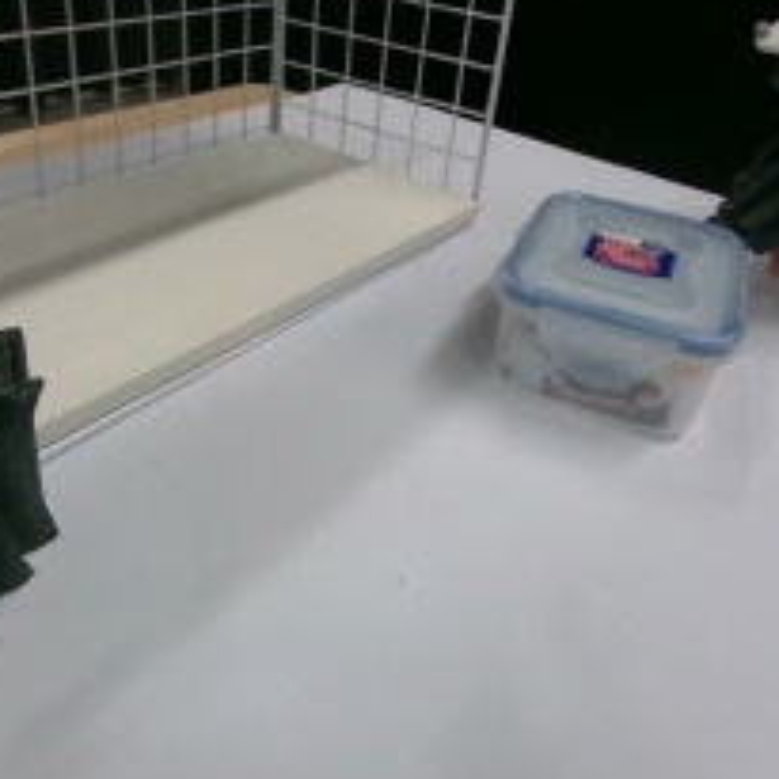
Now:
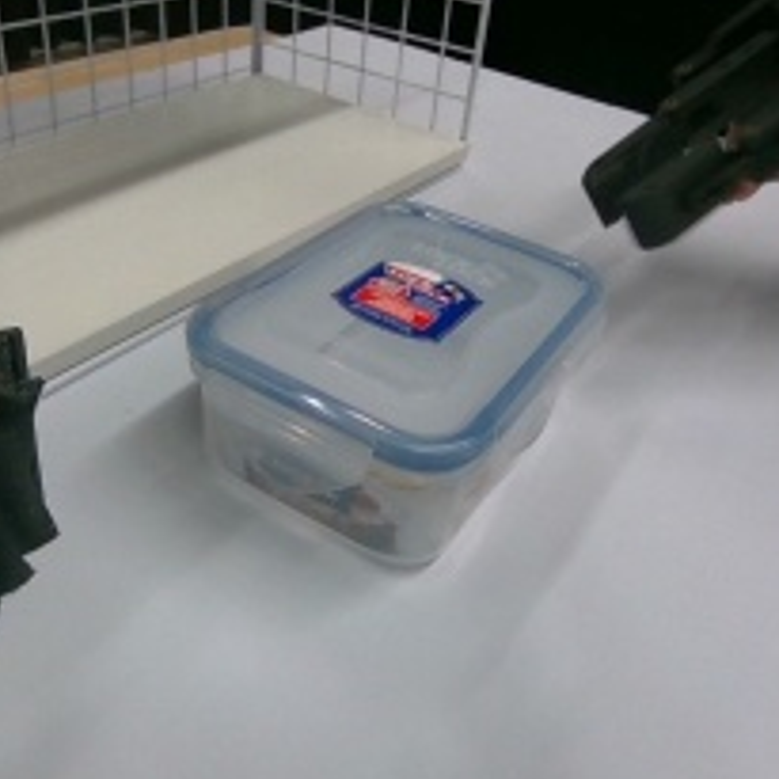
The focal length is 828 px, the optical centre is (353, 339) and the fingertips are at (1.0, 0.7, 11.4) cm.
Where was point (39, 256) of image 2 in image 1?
[70, 308]
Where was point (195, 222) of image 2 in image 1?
[219, 276]
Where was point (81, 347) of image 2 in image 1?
[111, 397]
